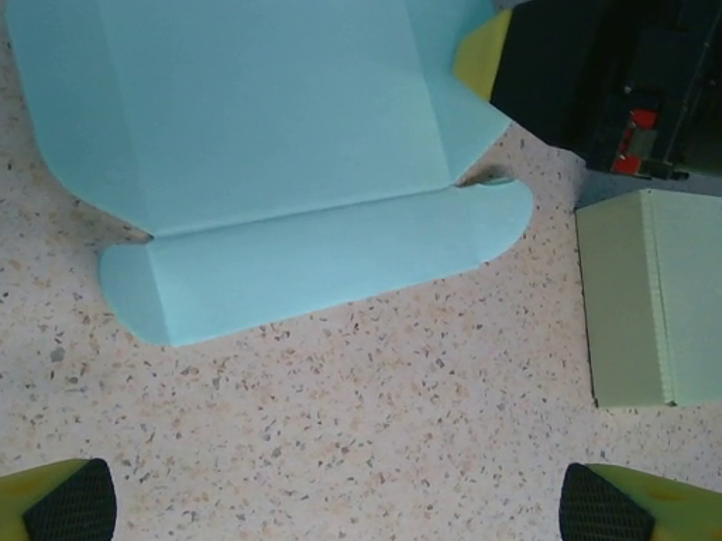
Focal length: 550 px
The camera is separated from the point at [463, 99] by 27 cm.
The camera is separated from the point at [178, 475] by 19 cm.
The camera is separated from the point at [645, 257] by 27 cm.
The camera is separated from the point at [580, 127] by 21 cm.
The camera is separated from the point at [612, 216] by 28 cm.
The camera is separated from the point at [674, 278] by 27 cm.
